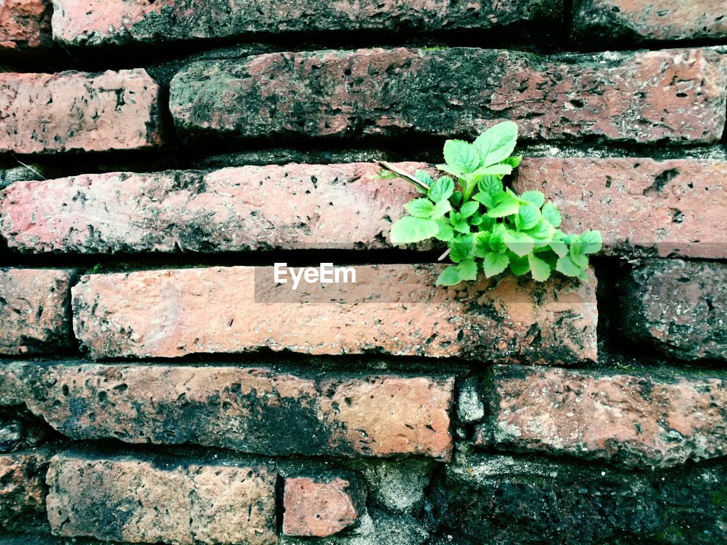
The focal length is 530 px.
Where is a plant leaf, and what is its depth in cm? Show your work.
Location: (413, 230)
Endpoints: (391, 234), (438, 226)
Apparent size = sqrt((438 - 391)^2 + (234 - 226)^2) = 48 px
Actual size ≈ 2.3 cm
Distance from the camera = focal length * actual size / apparent size = 530 * 2.3 / 48 = 25.4 cm
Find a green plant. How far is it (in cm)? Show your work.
Location: (488, 215)
Endpoints: (379, 163), (586, 267)
Apparent size = sqrt((586 - 379)^2 + (267 - 163)^2) = 232 px
Actual size ≈ 11.7 cm
Distance from the camera = focal length * actual size / apparent size = 530 * 11.7 / 232 = 26.7 cm
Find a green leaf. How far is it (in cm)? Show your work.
Location: (496, 142)
Endpoints: (448, 162), (515, 124)
Apparent size = sqrt((515 - 448)^2 + (162 - 124)^2) = 77 px
Actual size ≈ 3.9 cm
Distance from the camera = focal length * actual size / apparent size = 530 * 3.9 / 77 = 26.8 cm
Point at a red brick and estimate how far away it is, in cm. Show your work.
Location: (334, 322)
Endpoints: (76, 311), (596, 319)
Apparent size = sqrt((596 - 76)^2 + (319 - 311)^2) = 520 px
Actual size ≈ 28.8 cm
Distance from the camera = focal length * actual size / apparent size = 530 * 28.8 / 520 = 29.4 cm
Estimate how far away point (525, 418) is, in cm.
28.7
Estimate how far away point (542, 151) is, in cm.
29.4
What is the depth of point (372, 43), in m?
0.310
